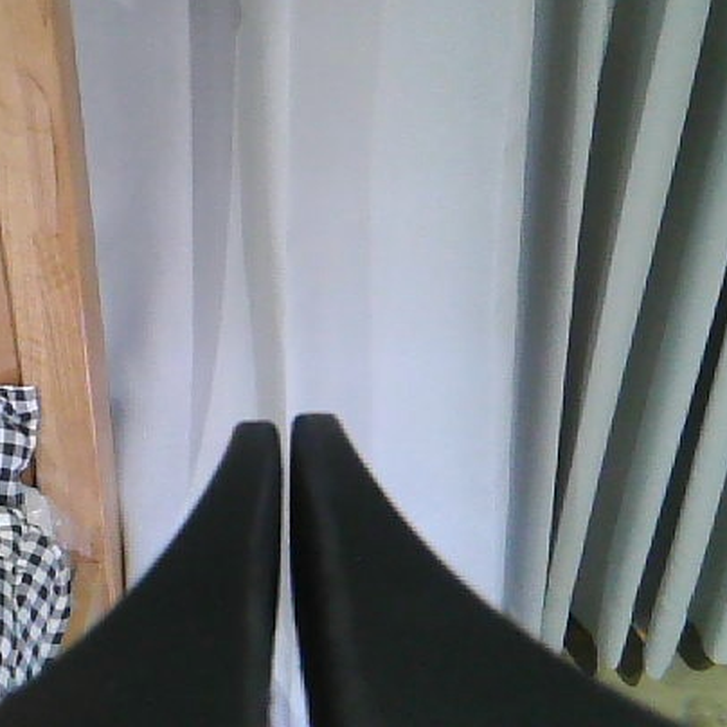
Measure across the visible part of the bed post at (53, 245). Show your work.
Actual span: about 7.0 cm
Opposite edges: (5, 251), (90, 241)
Span in pixels = sqrt((90 - 5)^2 + (251 - 241)^2) = 86 px
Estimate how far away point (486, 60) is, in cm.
78.6
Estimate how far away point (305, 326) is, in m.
0.827
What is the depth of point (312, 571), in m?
0.095
